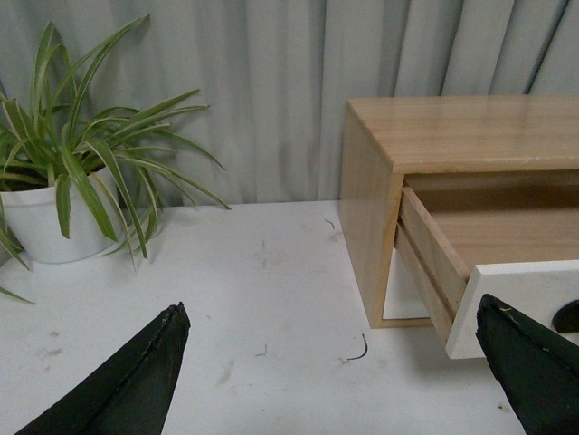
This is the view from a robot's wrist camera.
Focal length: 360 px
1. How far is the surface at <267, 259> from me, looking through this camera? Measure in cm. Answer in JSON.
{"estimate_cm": 55}
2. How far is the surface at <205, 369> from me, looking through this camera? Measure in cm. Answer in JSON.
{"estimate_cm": 38}
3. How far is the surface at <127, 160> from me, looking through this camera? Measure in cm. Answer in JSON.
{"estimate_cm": 51}
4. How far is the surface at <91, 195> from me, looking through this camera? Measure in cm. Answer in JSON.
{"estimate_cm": 46}
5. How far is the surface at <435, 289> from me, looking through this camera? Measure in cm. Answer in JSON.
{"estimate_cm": 27}
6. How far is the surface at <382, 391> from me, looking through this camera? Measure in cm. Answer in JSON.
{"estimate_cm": 36}
